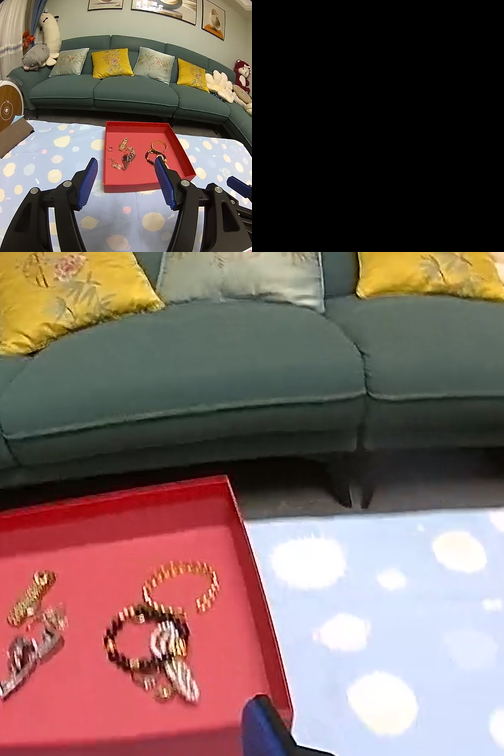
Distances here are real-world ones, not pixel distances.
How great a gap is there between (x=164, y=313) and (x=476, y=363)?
702 mm

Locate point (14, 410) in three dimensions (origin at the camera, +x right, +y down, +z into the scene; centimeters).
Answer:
(-44.4, -19.1, 90.3)

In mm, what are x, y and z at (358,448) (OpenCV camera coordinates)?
(227, -117, 1071)

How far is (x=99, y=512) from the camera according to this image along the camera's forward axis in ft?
1.412

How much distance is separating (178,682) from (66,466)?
77.6 cm

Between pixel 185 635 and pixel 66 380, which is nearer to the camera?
pixel 185 635

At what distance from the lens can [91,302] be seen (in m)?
1.134

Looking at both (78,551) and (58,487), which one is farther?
(58,487)

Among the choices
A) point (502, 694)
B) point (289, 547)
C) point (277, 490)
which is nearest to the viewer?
point (502, 694)

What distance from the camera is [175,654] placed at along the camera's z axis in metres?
0.327

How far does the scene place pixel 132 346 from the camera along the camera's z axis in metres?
0.995

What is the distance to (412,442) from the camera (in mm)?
1026

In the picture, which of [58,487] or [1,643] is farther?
[58,487]

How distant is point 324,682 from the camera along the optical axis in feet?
1.046

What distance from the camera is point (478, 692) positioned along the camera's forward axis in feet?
0.997

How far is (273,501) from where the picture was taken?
118.7 centimetres

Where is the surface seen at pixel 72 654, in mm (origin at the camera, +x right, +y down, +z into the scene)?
(-127, 108, 341)

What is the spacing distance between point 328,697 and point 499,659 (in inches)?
5.22

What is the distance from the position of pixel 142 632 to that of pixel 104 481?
101.1 centimetres

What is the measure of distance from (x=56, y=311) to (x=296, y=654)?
3.541 feet

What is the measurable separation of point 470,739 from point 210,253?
1.186 m

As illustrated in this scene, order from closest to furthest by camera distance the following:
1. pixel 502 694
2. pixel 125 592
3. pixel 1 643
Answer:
1. pixel 502 694
2. pixel 1 643
3. pixel 125 592

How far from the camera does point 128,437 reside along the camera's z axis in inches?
36.39
